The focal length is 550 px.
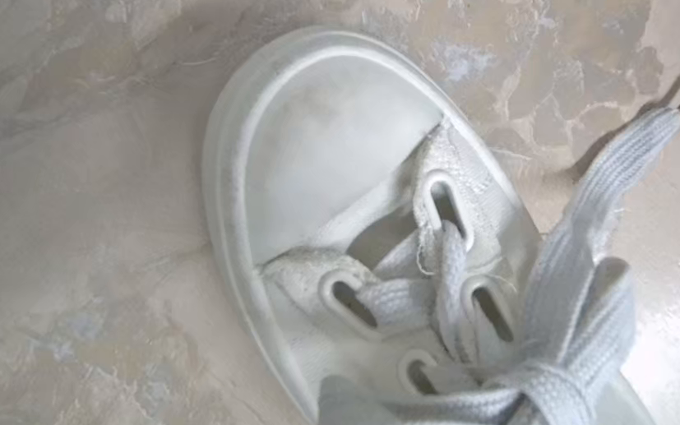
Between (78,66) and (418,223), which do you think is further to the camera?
(78,66)

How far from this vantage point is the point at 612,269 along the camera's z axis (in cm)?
15.0

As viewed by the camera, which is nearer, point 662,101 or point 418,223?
point 418,223

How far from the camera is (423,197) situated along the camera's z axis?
0.158m

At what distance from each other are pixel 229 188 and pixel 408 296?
57 mm

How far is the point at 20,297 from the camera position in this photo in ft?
0.673

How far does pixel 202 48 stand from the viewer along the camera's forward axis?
206mm

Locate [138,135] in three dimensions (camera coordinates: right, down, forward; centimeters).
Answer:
(-6.8, -2.6, 20.6)

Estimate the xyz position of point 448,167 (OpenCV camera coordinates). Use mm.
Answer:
(33, -13, 162)

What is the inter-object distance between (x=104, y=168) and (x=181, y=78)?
0.039 metres

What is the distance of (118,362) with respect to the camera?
207mm

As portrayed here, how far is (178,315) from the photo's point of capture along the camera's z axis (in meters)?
0.208

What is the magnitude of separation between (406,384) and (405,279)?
2.7 centimetres

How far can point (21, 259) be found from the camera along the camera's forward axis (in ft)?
0.671

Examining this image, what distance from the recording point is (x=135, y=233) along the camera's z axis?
206 mm

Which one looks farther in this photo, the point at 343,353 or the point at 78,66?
the point at 78,66

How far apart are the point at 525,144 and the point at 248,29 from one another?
11.5 centimetres

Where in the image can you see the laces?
(483, 419)
